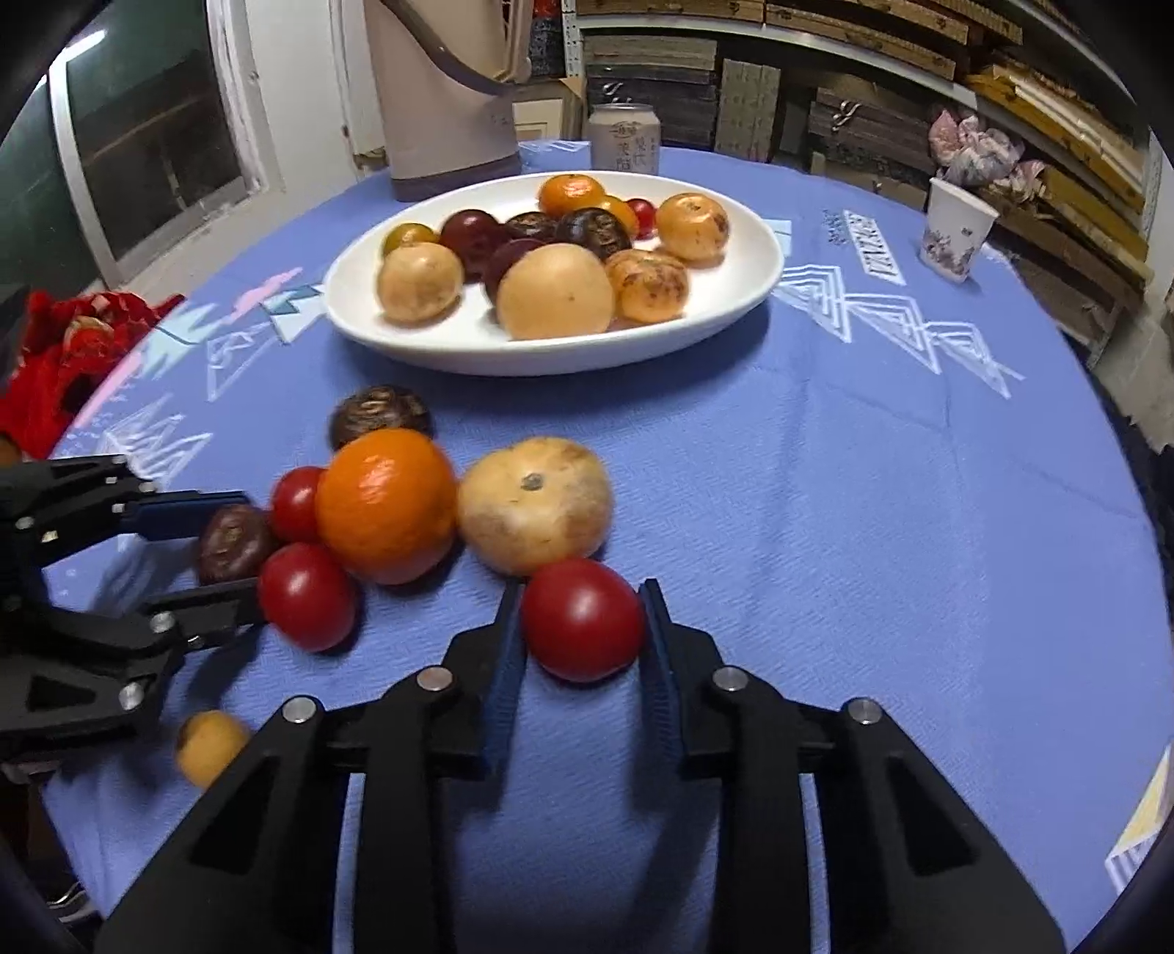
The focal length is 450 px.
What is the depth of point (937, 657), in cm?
10.4
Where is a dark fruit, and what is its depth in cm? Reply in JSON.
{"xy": [596, 230], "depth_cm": 20.3}
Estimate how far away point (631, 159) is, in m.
0.319
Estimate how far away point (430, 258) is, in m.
0.189
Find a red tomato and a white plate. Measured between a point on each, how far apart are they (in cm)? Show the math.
Red tomato: pixel (580, 614), depth ≈ 10.0 cm
White plate: pixel (752, 253), depth ≈ 21.4 cm
Difference across the image ≈ 18.4 cm
Depth difference = 21.4 - 10.0 = 11.4 cm
Straight-line distance = √(difference across the image² + depth difference²) = √(18.4² + 11.4²) = 21.6 cm
